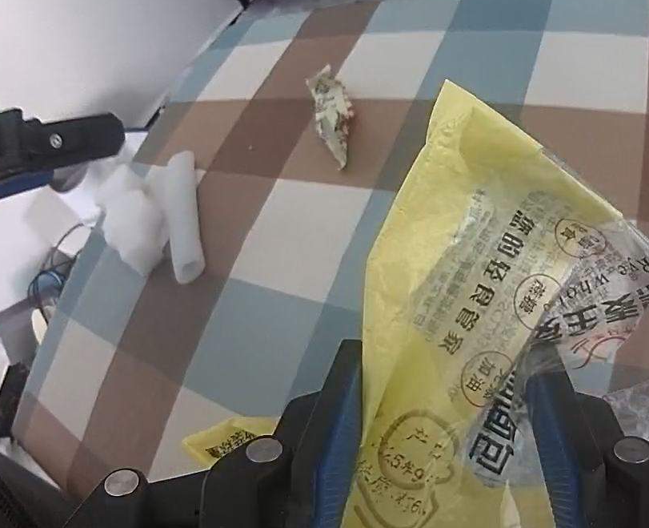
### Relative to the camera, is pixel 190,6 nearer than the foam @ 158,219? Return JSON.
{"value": false}

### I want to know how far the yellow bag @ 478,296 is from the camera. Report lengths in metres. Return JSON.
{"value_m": 0.108}

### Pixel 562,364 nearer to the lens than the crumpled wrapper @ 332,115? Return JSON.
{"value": true}

